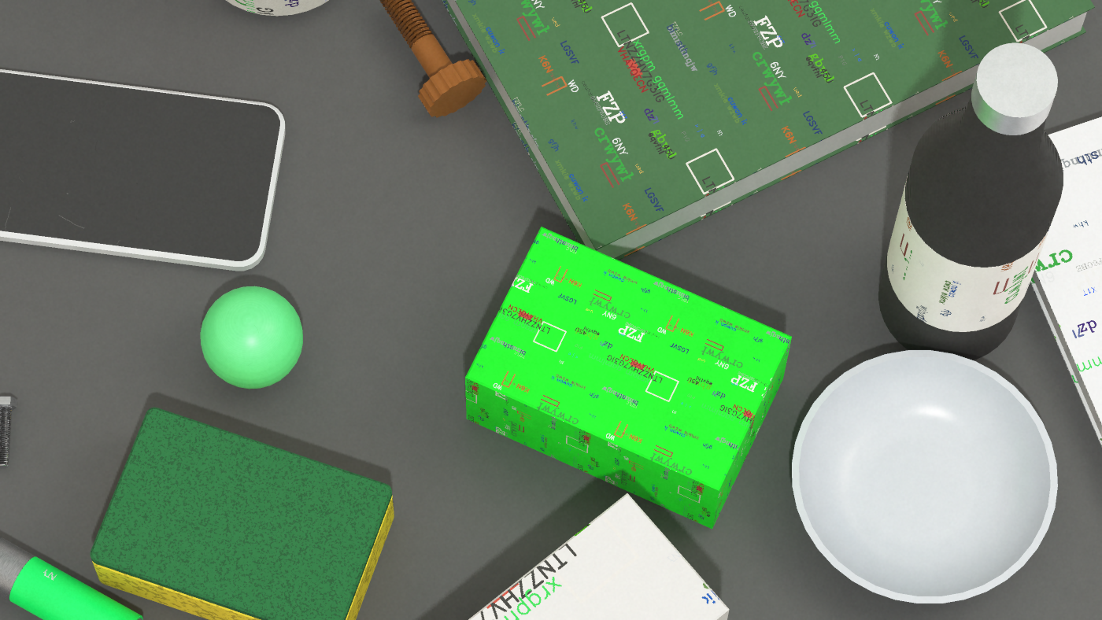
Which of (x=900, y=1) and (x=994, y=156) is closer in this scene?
(x=994, y=156)

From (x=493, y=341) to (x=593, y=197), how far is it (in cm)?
9.0

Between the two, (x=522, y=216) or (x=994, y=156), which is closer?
(x=994, y=156)

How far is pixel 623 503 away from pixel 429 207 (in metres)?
0.194

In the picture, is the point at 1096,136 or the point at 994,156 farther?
the point at 1096,136

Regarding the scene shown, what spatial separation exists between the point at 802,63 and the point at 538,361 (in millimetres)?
186

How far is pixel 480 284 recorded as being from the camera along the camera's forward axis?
160.6cm

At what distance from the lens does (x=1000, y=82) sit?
1389mm

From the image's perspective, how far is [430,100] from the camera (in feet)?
5.292

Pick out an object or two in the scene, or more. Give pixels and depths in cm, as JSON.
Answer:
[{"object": "ball", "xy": [251, 337], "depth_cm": 155.3}]

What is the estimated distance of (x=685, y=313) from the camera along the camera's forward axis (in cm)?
154.4

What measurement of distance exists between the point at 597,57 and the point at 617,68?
0.033 feet

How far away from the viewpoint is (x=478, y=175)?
1.624 meters

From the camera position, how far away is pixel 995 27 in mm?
1621

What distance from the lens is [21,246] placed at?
5.283ft

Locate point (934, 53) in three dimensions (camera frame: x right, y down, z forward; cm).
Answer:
(16.4, -11.0, 161.6)

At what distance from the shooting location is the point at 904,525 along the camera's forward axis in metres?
1.567

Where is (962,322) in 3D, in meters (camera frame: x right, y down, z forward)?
(0.169, 0.005, 1.548)
